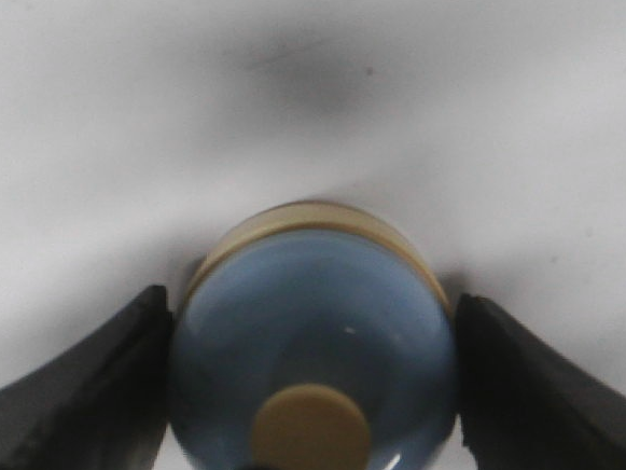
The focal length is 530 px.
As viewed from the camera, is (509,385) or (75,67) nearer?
(509,385)

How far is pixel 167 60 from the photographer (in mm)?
117

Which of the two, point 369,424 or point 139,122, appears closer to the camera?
point 369,424

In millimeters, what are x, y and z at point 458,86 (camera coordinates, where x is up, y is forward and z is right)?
(34, 120, 33)

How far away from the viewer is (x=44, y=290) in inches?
5.02

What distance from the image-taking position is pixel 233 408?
9.0cm

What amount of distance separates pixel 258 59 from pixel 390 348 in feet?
0.228

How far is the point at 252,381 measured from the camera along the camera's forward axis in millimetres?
89

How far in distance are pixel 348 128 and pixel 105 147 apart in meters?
0.056

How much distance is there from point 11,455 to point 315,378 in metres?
0.043

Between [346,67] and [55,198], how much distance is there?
7.3cm

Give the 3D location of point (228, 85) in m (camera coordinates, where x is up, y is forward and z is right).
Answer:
(0.034, 0.119, -0.019)

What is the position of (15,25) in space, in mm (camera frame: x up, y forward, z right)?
(46, 115, -65)

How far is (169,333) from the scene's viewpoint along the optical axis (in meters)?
0.107

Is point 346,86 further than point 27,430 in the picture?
Yes

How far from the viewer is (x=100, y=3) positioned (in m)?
0.115

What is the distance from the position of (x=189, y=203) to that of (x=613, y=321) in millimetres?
108

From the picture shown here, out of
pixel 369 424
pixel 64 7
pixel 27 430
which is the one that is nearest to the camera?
pixel 27 430

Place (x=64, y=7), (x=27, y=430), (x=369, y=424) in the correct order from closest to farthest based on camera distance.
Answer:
(x=27, y=430) < (x=369, y=424) < (x=64, y=7)

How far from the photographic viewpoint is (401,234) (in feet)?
0.411

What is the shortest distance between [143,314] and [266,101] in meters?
0.053

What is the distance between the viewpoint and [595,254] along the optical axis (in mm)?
128

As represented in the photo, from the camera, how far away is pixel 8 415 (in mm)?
70
